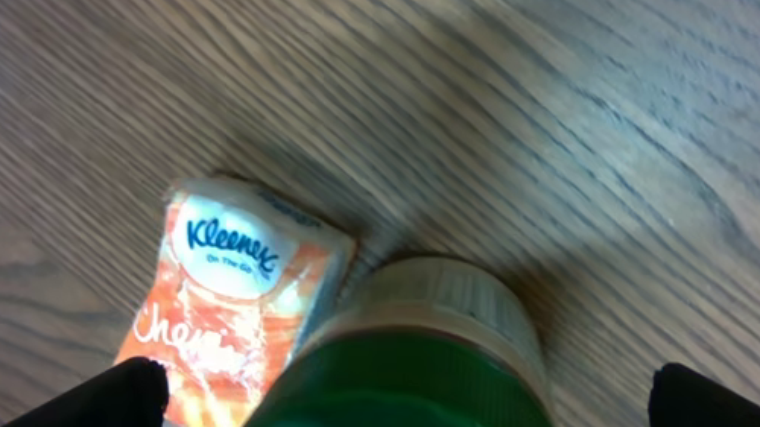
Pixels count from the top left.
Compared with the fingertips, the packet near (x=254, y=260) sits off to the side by 4.5 centimetres to the left.
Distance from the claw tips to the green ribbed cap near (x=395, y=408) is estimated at 1.9 centimetres.
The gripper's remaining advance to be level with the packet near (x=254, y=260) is 4.6 centimetres.
